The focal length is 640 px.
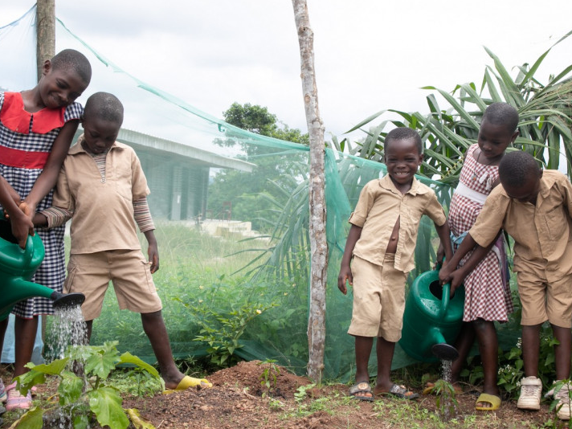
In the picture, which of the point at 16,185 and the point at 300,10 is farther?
the point at 300,10

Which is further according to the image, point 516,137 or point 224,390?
point 516,137

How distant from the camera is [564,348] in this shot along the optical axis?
319 cm

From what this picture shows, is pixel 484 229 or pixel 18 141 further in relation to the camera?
pixel 484 229

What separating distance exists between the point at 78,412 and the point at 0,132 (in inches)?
50.4

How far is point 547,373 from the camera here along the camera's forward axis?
340 cm

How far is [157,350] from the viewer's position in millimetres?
3128

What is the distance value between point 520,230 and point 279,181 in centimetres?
131

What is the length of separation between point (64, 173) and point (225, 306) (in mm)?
1218

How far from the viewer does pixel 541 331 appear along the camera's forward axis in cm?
350

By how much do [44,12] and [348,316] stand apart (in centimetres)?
239

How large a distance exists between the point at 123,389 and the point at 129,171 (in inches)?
42.4

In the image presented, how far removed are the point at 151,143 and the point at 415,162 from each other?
4.77ft

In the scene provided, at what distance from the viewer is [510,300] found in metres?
3.49

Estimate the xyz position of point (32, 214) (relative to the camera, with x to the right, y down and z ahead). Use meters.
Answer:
(-1.12, 0.00, 2.75)

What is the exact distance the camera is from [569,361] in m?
3.17

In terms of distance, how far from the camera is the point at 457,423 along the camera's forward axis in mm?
2936

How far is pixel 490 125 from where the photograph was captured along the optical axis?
337 cm

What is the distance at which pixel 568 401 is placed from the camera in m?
3.04

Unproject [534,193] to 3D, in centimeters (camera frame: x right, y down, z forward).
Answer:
(122, -11, 318)

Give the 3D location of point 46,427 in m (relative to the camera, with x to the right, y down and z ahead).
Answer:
(-0.97, 0.86, 2.54)
